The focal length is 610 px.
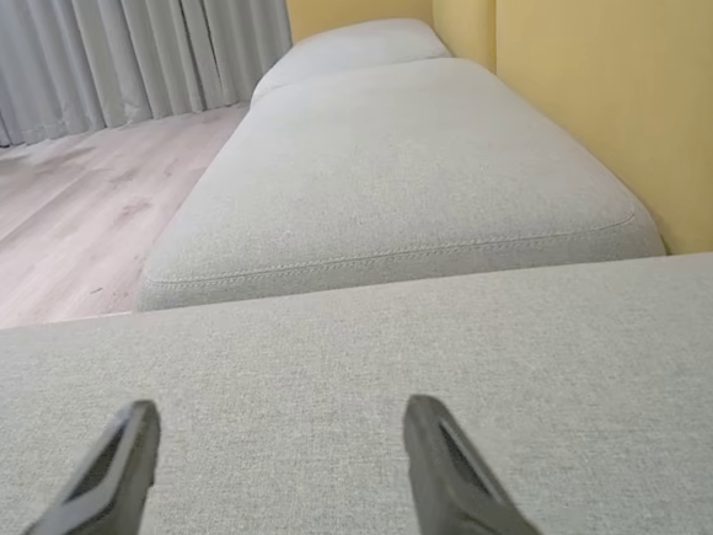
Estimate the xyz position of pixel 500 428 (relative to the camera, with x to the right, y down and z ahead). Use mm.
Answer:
(68, 76, 290)

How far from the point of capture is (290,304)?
46.8cm

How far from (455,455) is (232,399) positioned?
10.08 inches

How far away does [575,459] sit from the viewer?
269 millimetres

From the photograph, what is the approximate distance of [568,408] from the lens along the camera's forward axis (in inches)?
11.82

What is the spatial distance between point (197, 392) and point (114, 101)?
12.530 feet

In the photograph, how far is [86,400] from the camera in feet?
1.151

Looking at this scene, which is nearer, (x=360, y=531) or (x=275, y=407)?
(x=360, y=531)

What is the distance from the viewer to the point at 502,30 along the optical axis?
150.8 cm

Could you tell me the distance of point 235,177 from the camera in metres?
0.850

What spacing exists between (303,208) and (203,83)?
129.67 inches

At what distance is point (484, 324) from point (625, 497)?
0.154 m

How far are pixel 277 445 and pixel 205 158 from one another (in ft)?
8.098

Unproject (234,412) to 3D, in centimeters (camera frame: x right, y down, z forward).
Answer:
(-6.6, 7.9, 32.0)

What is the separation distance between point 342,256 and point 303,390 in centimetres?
30.7

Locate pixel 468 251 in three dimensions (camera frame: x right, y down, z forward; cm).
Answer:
(10.7, -1.3, 62.2)

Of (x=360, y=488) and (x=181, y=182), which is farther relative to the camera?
(x=181, y=182)

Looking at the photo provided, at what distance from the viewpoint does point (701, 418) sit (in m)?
0.287

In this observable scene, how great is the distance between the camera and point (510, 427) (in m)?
0.289

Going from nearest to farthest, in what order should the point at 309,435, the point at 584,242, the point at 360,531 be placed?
the point at 360,531
the point at 309,435
the point at 584,242

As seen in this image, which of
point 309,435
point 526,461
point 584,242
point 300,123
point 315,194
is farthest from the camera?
point 300,123

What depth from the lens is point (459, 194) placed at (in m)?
0.683

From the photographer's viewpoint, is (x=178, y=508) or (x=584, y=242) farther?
(x=584, y=242)
